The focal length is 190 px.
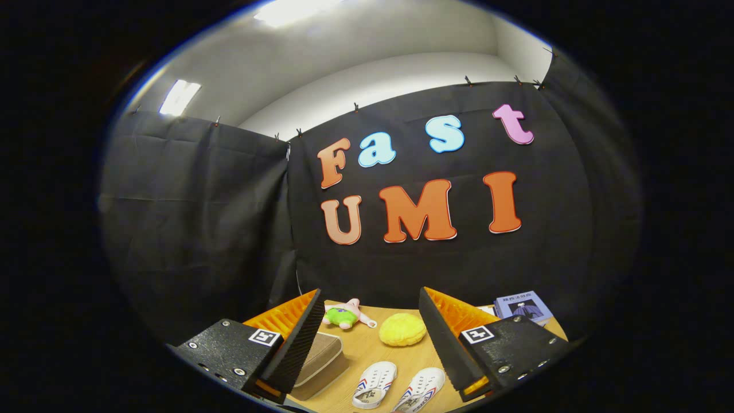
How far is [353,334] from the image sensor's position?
601 mm

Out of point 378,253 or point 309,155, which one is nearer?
point 378,253

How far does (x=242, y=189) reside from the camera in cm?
104.8

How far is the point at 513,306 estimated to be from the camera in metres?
0.441

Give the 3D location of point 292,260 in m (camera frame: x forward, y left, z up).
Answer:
(1.231, 0.582, -0.381)

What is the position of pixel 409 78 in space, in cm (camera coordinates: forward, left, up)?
(134.8, -35.8, 152.1)

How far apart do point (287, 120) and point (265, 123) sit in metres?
0.644

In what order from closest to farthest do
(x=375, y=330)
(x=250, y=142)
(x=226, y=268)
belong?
(x=375, y=330) < (x=226, y=268) < (x=250, y=142)

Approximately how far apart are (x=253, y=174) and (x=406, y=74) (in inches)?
69.72

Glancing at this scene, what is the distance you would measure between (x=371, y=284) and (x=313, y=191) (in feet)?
2.664

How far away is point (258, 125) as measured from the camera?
93.26 inches

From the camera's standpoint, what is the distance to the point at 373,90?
153.5cm

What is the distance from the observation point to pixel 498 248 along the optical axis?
70.6 centimetres

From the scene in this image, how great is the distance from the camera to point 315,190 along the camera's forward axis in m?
1.269

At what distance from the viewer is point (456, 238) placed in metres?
0.811

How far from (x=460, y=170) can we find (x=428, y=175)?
16.5 cm

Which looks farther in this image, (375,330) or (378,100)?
(378,100)
